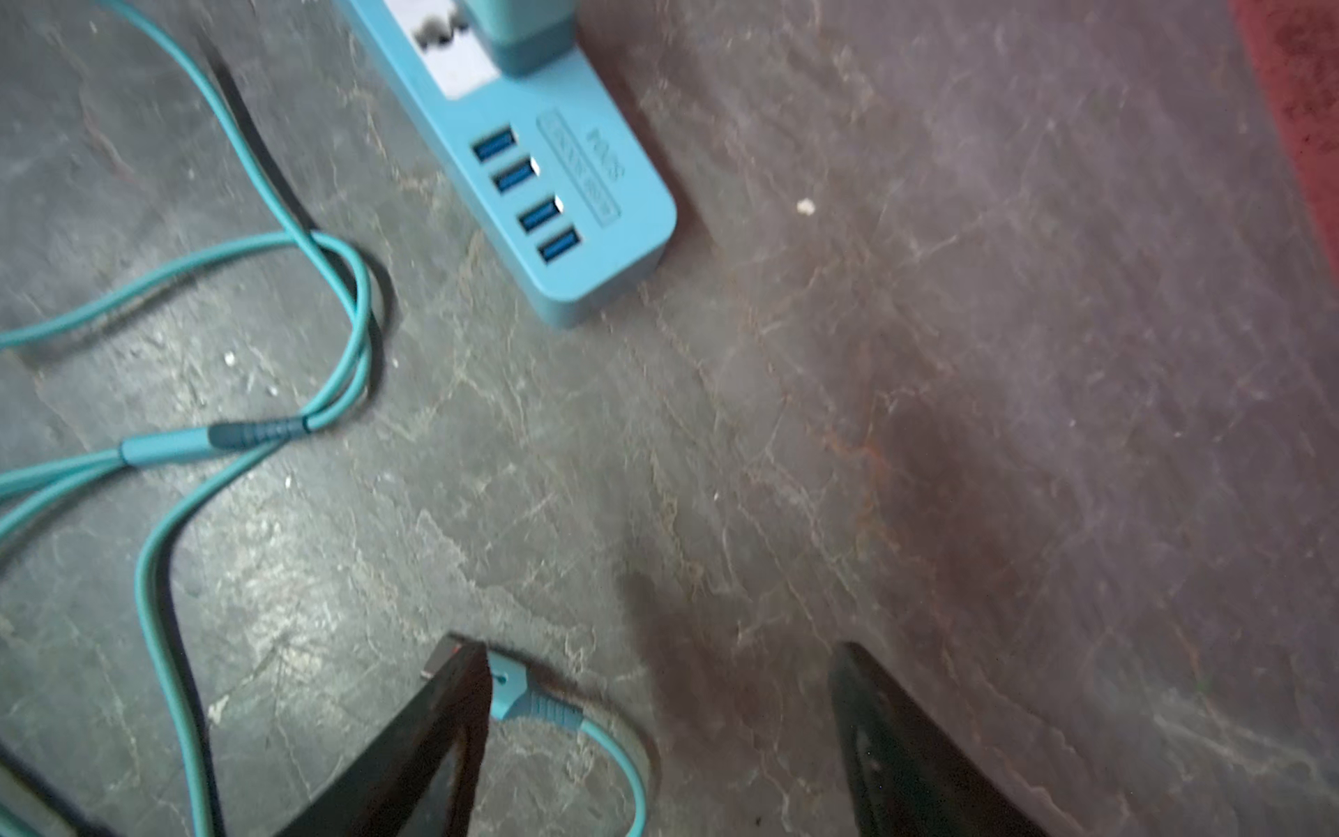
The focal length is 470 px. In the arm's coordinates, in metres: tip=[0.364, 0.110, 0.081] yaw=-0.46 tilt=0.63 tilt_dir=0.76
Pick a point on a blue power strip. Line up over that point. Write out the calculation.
Blue power strip: pixel (555, 178)
Spot straight below the gripper: (615, 593)
Gap right in the image ≈ -0.025 m
Gap up in the image ≈ 0.116 m
Image right, in the arm's axes = (cos(yaw), sin(yaw)) = (cos(-0.46), sin(-0.46)) = (0.896, -0.444)
Image up, in the arm's axes = (-sin(yaw), cos(yaw)) = (0.444, 0.896)
Move = gap right * image right + gap up * image up = -0.025 * (0.896, -0.444) + 0.116 * (0.444, 0.896) = (0.029, 0.115) m
Goal = tip + move = (0.364, 0.110) + (0.029, 0.115) = (0.393, 0.225) m
Length of the move = sqrt(0.029^2 + 0.115^2) = 0.119 m
Lined up already (within 0.02 m)? 0.119 >= 0.02, so no
